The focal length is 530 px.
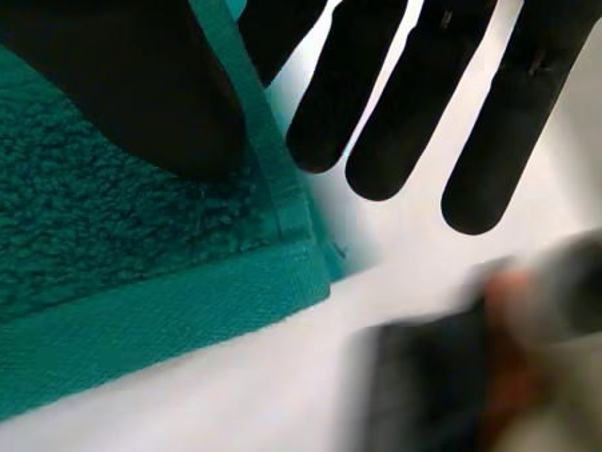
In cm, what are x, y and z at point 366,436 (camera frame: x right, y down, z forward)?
(3.3, 10.5, 26.2)

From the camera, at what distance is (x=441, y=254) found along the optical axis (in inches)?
14.08

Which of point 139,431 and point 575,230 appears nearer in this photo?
point 139,431

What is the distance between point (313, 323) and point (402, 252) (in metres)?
0.092

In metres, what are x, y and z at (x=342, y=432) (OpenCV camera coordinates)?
(0.020, 0.101, 0.258)

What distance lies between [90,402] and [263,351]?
7.8 cm

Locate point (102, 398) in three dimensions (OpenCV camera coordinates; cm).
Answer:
(-7.1, 6.2, 19.0)

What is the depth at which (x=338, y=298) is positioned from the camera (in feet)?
0.920

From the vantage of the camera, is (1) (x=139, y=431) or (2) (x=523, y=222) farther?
(2) (x=523, y=222)

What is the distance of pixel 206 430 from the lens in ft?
0.700

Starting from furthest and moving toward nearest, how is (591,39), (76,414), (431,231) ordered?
(591,39), (431,231), (76,414)

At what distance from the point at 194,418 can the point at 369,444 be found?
0.096 m

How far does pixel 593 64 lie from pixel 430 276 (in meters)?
0.356

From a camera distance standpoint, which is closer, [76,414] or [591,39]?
[76,414]

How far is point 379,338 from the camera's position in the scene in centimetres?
28.4

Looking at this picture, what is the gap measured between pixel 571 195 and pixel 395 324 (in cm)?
38.1

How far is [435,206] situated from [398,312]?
0.097 m

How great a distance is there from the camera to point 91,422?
186 millimetres

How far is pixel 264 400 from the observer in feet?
0.769

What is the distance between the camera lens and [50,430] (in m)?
0.177

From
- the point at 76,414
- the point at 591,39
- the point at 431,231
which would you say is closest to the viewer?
the point at 76,414

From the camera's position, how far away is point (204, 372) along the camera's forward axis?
219 mm

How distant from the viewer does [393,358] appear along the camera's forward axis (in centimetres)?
28.1
